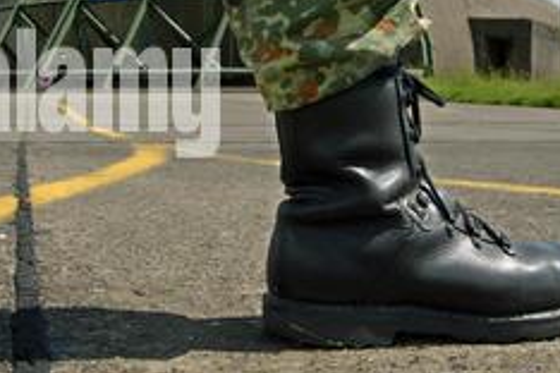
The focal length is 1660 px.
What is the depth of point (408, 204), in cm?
156.5
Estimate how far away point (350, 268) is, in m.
1.54
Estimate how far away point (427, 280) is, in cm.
155.0
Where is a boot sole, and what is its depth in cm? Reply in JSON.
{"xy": [415, 323], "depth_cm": 154.6}
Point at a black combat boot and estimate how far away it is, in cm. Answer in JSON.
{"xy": [400, 240], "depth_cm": 155.6}
